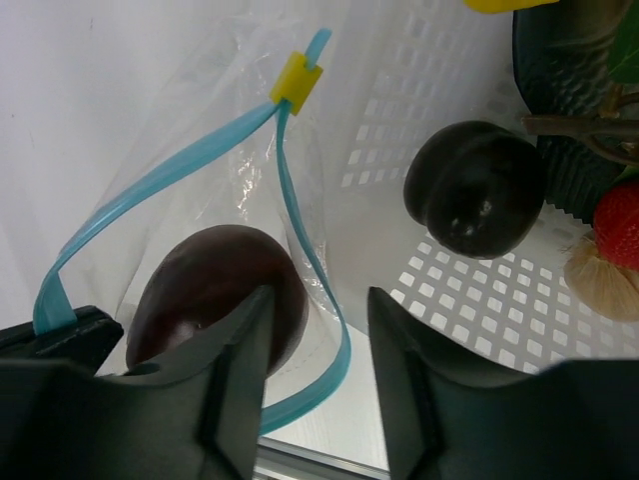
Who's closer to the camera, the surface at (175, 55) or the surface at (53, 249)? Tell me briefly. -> The surface at (175, 55), I think.
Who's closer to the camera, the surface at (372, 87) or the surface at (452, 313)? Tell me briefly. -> The surface at (452, 313), I think.
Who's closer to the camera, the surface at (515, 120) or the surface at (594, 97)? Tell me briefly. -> The surface at (594, 97), I think.
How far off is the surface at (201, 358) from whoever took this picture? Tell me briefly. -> That's 80 mm.
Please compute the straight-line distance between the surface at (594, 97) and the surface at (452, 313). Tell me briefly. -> About 105 mm apart.
